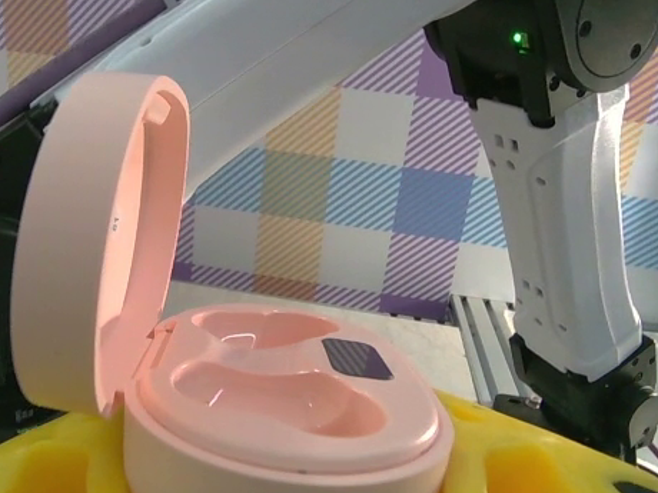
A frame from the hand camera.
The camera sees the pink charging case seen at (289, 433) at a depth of 5.9 cm.
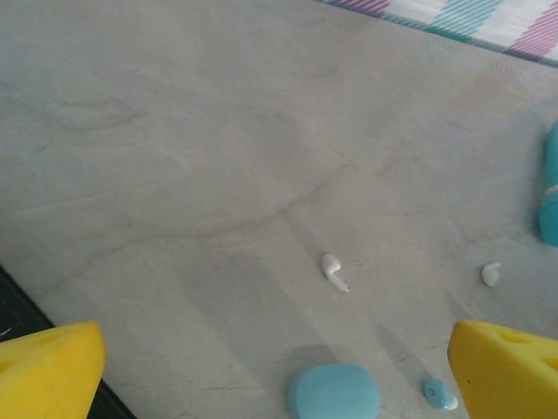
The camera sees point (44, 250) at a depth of 22.4 cm.
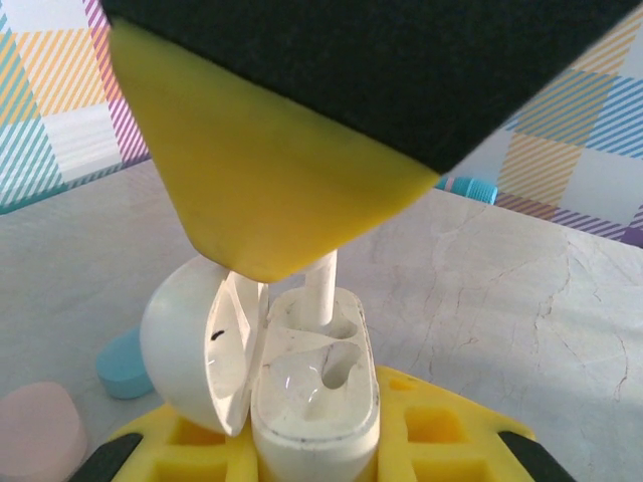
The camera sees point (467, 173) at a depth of 60.0 cm.
